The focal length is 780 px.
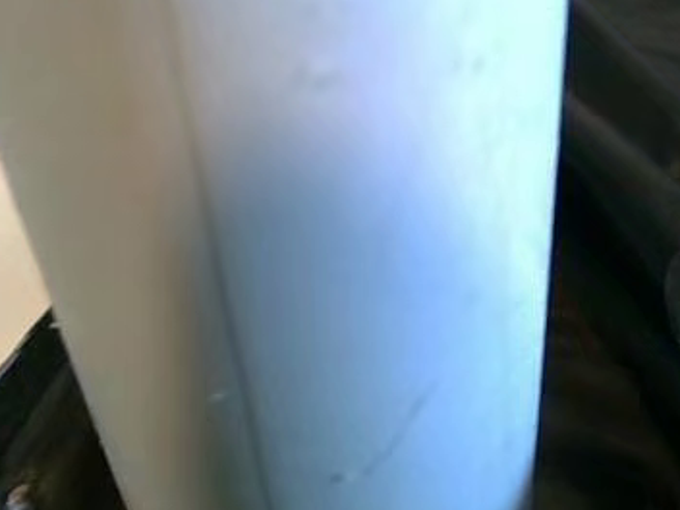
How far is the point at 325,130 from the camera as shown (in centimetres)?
4.8

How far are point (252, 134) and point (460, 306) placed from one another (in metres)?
0.019

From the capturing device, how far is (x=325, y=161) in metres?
0.049

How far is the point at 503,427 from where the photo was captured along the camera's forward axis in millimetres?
62

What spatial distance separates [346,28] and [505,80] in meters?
0.012

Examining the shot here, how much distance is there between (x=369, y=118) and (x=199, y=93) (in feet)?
0.035

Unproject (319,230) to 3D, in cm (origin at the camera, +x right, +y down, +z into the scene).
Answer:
(-0.1, -0.2, 5.1)

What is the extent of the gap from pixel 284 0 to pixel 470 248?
21mm

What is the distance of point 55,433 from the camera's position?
65 mm

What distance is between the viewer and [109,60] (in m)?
0.048

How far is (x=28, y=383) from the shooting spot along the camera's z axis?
0.224 ft

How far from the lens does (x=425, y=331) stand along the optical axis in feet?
0.176

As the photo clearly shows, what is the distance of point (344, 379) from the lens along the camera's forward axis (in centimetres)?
5.4

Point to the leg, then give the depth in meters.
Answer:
(317, 132), 0.048 meters

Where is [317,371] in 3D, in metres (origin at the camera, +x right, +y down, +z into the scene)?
(-0.001, 0.008, 0.054)
